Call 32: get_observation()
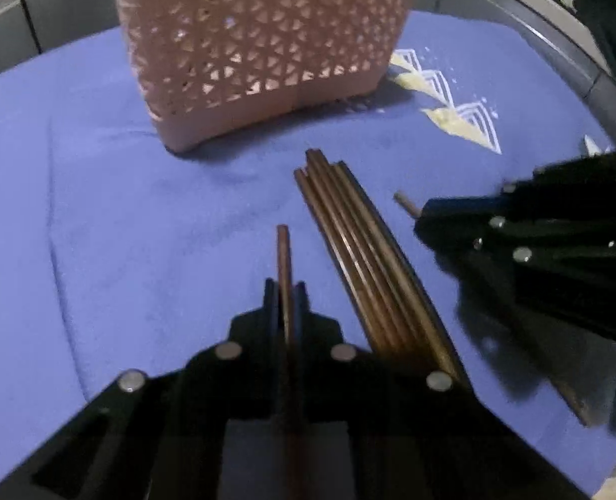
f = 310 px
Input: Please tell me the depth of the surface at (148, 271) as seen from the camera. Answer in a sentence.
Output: From where the picture was taken, the surface at (148, 271) is about 0.124 metres away.
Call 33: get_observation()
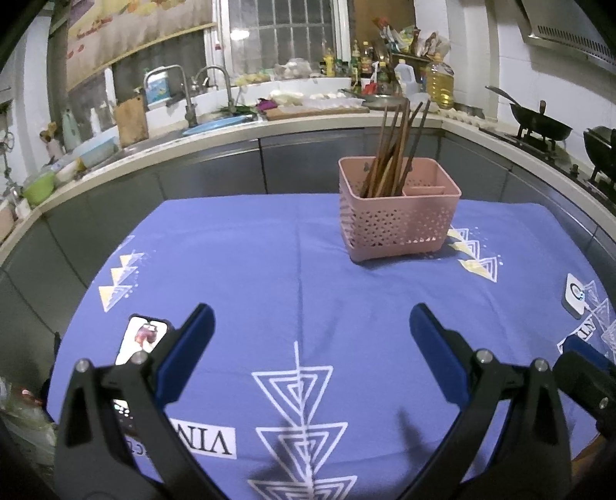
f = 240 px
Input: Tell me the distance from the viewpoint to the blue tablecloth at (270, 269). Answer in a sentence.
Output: Seen from the camera, the blue tablecloth at (270, 269) lies at a depth of 0.332 metres.
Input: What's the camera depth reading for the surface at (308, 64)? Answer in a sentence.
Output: The camera sees the surface at (308, 64) at a depth of 1.035 metres.
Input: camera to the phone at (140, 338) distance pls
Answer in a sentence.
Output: Measured from the camera, the phone at (140, 338) is 0.226 metres away.
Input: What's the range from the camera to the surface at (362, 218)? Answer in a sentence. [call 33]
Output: The surface at (362, 218) has a depth from the camera of 0.286 metres.
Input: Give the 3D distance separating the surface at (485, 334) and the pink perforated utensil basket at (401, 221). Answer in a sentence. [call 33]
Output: The Euclidean distance from the surface at (485, 334) to the pink perforated utensil basket at (401, 221) measures 0.190 metres.
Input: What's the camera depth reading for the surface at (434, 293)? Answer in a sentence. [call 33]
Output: The distance between the lens and the surface at (434, 293) is 0.283 metres.
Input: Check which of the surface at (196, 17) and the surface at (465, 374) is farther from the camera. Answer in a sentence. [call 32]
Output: Looking at the surface at (196, 17) and the surface at (465, 374), the one further back is the surface at (465, 374).
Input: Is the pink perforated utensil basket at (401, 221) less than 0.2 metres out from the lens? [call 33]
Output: No.
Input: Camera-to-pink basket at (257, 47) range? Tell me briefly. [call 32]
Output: The pink basket at (257, 47) sits 0.117 metres from the camera.
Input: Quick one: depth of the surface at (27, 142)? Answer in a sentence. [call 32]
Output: The picture puts the surface at (27, 142) at a depth of 0.136 metres.
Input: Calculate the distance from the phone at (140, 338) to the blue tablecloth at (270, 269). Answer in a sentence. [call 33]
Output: The Euclidean distance from the phone at (140, 338) to the blue tablecloth at (270, 269) measures 0.207 metres.
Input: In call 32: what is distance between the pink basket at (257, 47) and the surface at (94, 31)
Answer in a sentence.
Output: The distance separating the pink basket at (257, 47) and the surface at (94, 31) is roughly 0.595 metres.
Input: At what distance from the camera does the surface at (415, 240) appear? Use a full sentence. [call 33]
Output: The camera's distance to the surface at (415, 240) comes out to 0.323 metres.
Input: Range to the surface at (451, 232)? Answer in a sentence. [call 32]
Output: The distance between the lens and the surface at (451, 232) is 0.134 metres.
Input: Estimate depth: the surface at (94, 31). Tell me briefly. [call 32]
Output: The scene depth at the surface at (94, 31) is 0.392 metres.
